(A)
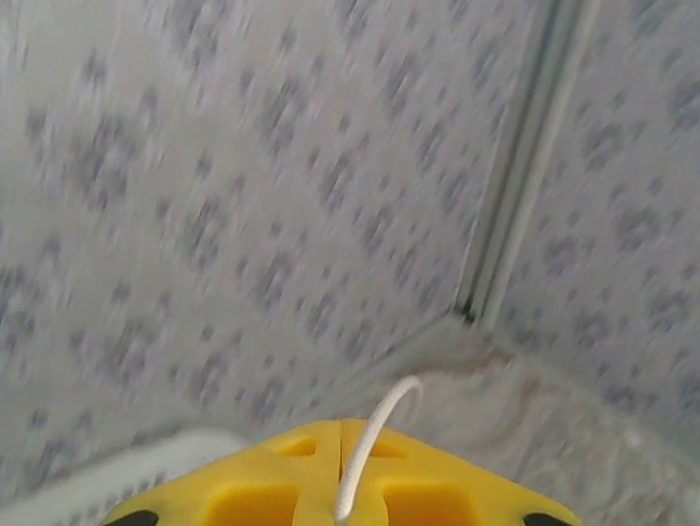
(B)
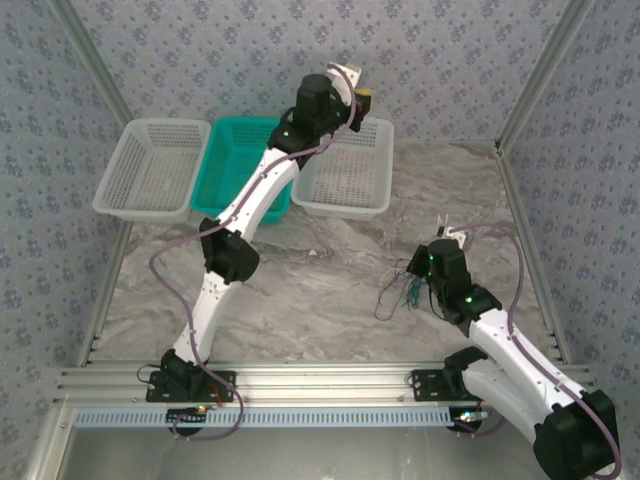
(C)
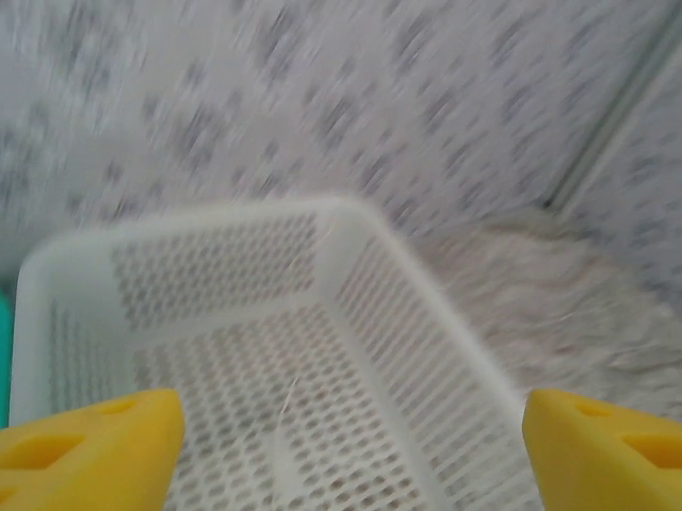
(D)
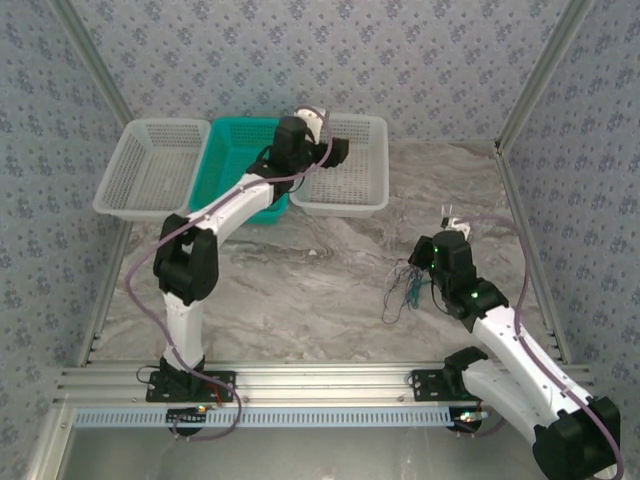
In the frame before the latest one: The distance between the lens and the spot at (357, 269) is 0.376m.
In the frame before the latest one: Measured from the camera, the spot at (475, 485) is 0.280m away.
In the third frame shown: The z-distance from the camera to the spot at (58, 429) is 0.073m.
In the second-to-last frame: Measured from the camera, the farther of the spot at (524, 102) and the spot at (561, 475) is the spot at (524, 102).
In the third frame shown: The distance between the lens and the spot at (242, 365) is 0.352m.
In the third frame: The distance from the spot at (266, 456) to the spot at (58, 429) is 0.260m.
